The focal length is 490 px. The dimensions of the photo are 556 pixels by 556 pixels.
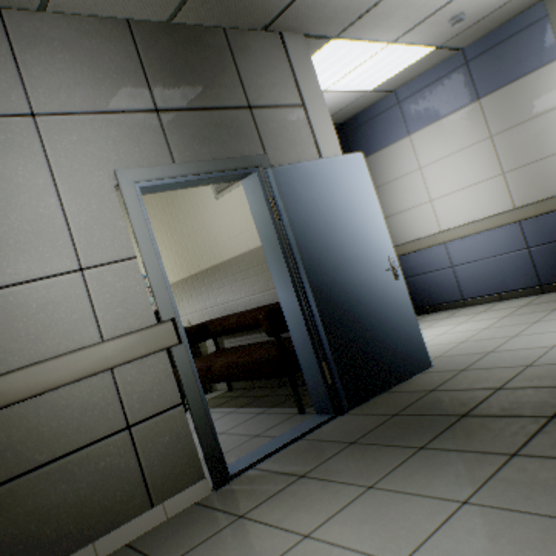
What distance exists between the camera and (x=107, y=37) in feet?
11.0

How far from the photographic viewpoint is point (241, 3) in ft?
12.7

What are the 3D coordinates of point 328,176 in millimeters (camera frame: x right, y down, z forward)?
(388, -858, 4368)

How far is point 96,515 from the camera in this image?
260 cm

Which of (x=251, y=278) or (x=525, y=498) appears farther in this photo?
(x=251, y=278)

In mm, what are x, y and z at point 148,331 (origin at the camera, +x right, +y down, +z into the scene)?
(-832, 342, 3016)

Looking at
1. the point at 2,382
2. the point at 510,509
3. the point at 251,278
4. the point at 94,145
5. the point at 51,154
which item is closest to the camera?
the point at 510,509

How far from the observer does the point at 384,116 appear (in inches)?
310

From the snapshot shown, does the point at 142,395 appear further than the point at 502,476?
Yes

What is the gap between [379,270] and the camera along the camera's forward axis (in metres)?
4.52

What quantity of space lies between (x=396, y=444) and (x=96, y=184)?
8.17 ft

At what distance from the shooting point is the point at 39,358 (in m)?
2.57

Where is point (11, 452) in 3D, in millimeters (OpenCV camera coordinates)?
(-1411, 922, 2371)

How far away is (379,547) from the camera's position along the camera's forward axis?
6.87ft

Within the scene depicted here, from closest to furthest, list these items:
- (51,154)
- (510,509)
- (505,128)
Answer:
(510,509) < (51,154) < (505,128)

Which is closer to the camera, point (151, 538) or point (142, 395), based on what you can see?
point (151, 538)

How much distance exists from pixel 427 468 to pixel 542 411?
2.79 feet

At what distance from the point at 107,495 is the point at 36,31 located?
2907 millimetres

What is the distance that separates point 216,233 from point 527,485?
14.1 ft

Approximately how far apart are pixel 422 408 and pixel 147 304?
2086 mm

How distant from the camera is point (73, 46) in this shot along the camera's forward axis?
315cm

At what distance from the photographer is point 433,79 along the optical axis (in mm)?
7275

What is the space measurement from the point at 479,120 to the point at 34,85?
229 inches
